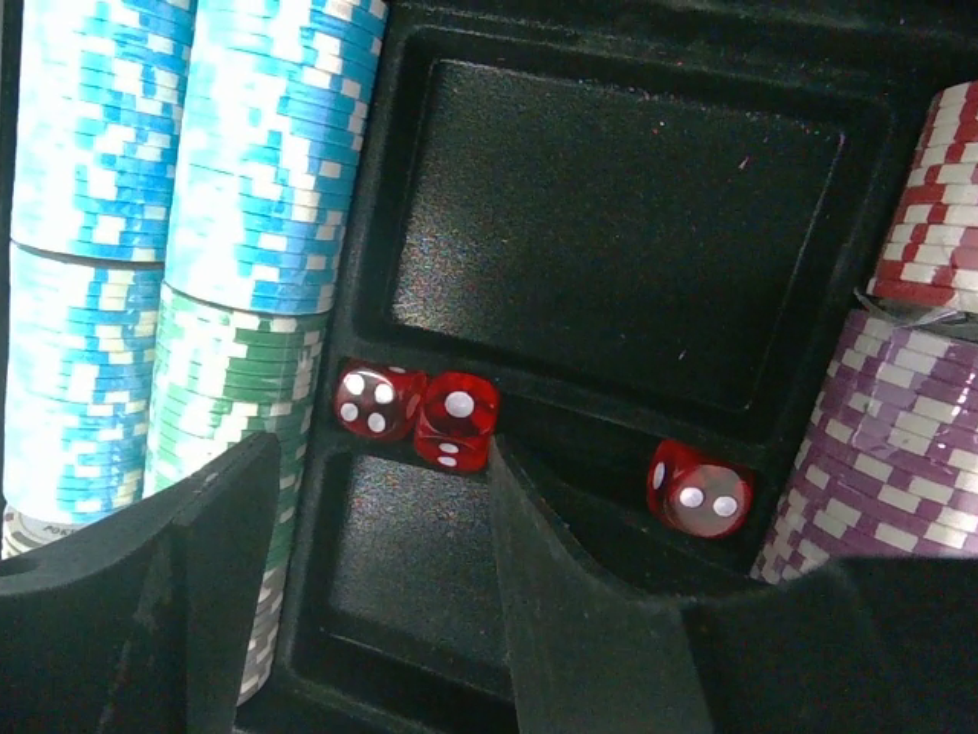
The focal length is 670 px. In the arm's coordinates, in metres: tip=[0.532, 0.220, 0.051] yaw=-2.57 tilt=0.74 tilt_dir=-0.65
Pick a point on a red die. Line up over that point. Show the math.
Red die: pixel (700, 488)
Going straight down, the gripper lands at: (393, 435)
Offset right in the image ~ 0.069 m
Offset up in the image ~ -0.007 m
Image right, in the arm's axes = (cos(yaw), sin(yaw)) = (cos(-2.57), sin(-2.57)) = (-0.841, -0.541)
Image up, in the arm's axes = (-sin(yaw), cos(yaw)) = (0.541, -0.841)
Move = offset right * image right + offset up * image up = 0.069 * (-0.841, -0.541) + (-0.007) * (0.541, -0.841) = (-0.062, -0.031) m
Goal = tip + move = (0.532, 0.220) + (-0.062, -0.031) = (0.470, 0.189) m
Distance to move = sqrt((-0.062)**2 + (-0.031)**2) = 0.069 m
Lined up before the move (within 0.02 m)? 0.069 >= 0.02, so no
